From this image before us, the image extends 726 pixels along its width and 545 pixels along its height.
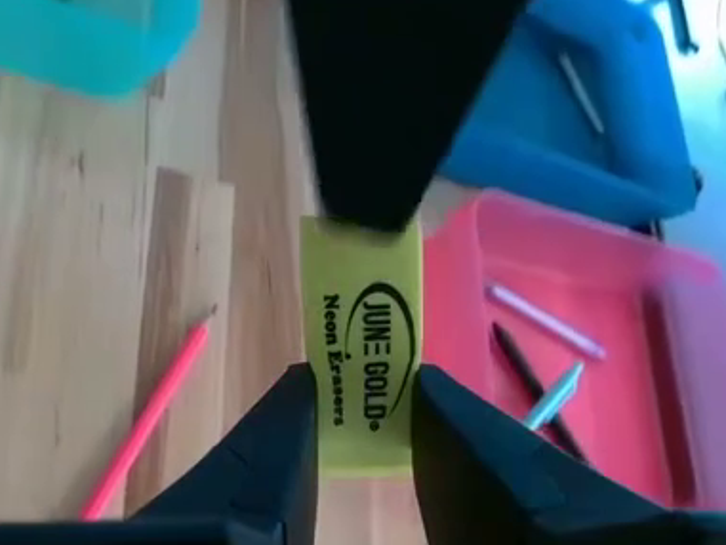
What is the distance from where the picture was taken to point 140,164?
12.24 inches

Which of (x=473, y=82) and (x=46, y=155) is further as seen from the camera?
(x=46, y=155)

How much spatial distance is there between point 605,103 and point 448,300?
32.4cm

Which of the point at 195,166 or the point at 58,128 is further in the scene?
the point at 195,166

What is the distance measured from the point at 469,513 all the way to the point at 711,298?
48.0 centimetres

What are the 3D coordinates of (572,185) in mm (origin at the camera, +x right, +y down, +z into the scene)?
(146, -60, 448)

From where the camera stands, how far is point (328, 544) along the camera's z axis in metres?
0.310

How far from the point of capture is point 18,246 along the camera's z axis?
26.5 cm

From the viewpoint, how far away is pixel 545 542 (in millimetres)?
57

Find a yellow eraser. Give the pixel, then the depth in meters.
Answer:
(361, 374), 0.100 meters

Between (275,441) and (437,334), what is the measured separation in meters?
0.290

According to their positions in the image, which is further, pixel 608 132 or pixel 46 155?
pixel 608 132

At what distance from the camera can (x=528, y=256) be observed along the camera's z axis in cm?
44.7

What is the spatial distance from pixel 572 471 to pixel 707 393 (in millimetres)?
470

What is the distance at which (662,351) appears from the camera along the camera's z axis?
506 millimetres

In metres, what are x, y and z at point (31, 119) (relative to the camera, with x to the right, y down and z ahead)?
(-0.159, -0.074, 0.284)

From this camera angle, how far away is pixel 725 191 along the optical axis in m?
2.625

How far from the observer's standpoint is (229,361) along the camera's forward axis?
30.8 cm
